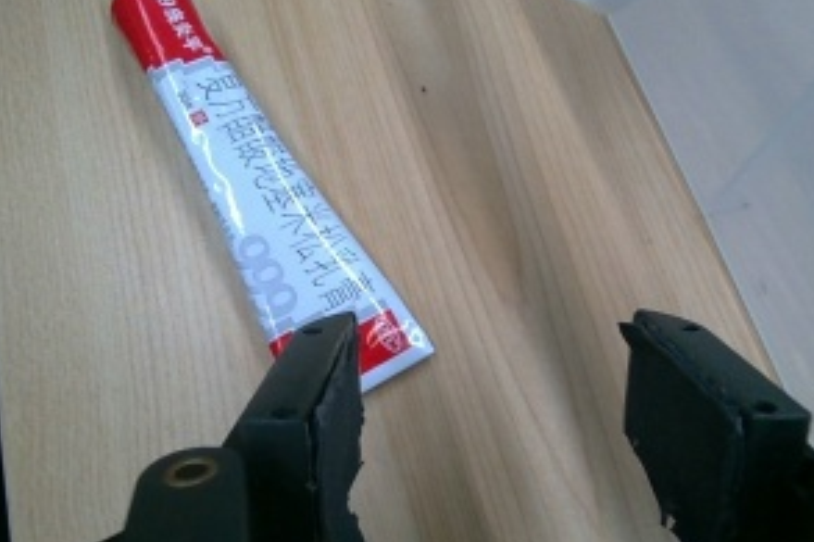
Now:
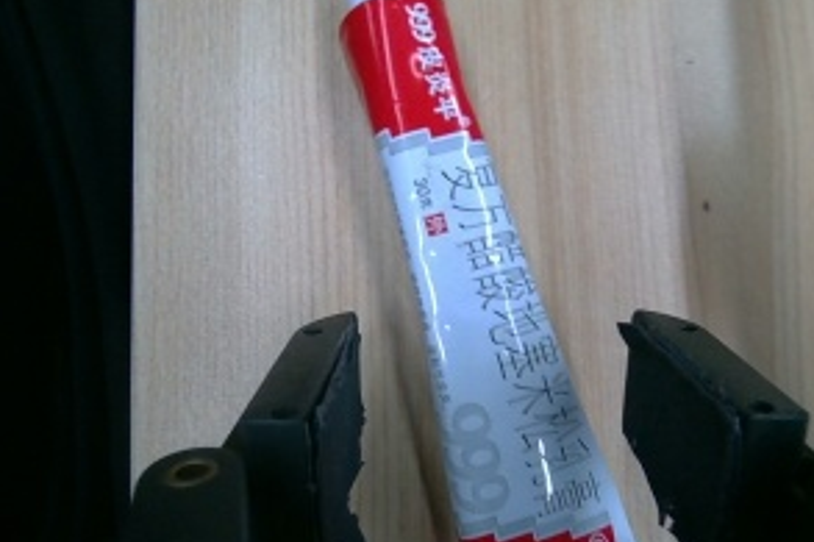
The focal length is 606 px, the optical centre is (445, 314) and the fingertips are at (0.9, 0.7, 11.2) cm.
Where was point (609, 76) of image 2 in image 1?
[332, 24]
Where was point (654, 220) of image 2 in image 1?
[386, 107]
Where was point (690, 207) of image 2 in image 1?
[411, 90]
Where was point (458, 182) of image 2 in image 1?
[210, 88]
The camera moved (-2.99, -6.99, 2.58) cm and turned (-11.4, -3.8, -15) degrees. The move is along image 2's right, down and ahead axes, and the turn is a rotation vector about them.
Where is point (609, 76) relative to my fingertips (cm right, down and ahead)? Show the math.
Match in image 1: (332, 24)
Lens distortion: small
With the camera's turn undone = (332, 24) rotated by (11.4, 3.8, 15) degrees = (466, -156)
Disparity in y = -156 - 76 = -232 px
Pixels from centre = -156 - 314 = -470 px
Depth = (focal length × move down - pixels from centre × move ahead) / disparity = (606 × (-6.99) - (-470) × 2.58) / (-232) = (-4235.94 - (-1212.6)) / (-232) = -3023.34 / (-232) = 13.0 cm
Right of the camera = (x - centre x) × depth / focal length = (609 - 445) × 13.0 / 606 = 3.5 cm
Down from the camera = (y - centre y) × depth / focal length = (76 - 314) × 13.0 / 606 = -5.1 cm
Offset = (right, down, depth) - fingertips = (3.5, -5.1, 13.0) - (0.9, 0.7, 11.2) = (2.6, -5.8, 1.8) cm
Between the fingers? no
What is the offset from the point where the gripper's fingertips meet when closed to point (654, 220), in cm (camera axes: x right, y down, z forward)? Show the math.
Match in image 1: (386, 107)
Lens distortion: small
With the camera's turn undone = (386, 107) rotated by (11.4, 3.8, 15) degrees = (500, -42)
Disparity in y = -42 - 220 = -262 px
Pixels from centre = -42 - 314 = -356 px
Depth = (focal length × move down - pixels from centre × move ahead) / disparity = (606 × (-6.99) - (-356) × 2.58) / (-262) = (-4235.94 - (-918.48)) / (-262) = -3317.46 / (-262) = 12.7 cm
Right of the camera = (x - centre x) × depth / focal length = (654 - 445) × 12.7 / 606 = 4.4 cm
Down from the camera = (y - centre y) × depth / focal length = (220 - 314) × 12.7 / 606 = -2.0 cm
Offset = (right, down, depth) - fingertips = (4.4, -2.0, 12.7) - (0.9, 0.7, 11.2) = (3.5, -2.7, 1.5) cm
Between the fingers? no
